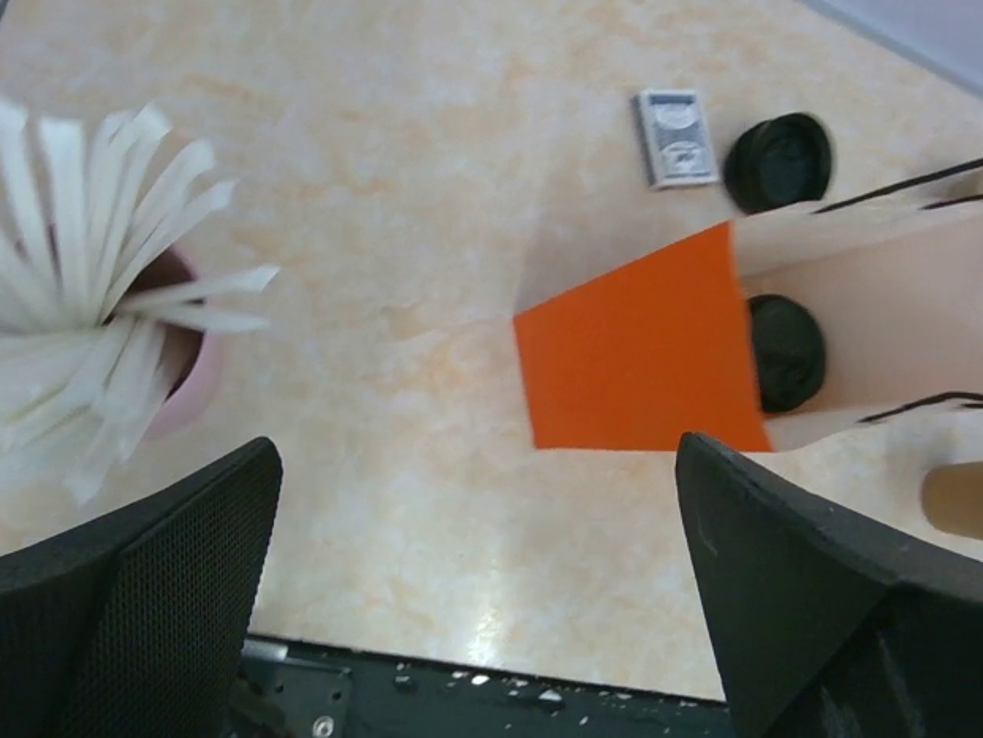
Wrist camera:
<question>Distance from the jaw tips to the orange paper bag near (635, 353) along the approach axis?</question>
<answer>approx. 18 cm</answer>
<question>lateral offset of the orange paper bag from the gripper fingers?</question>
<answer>right by 9 cm</answer>
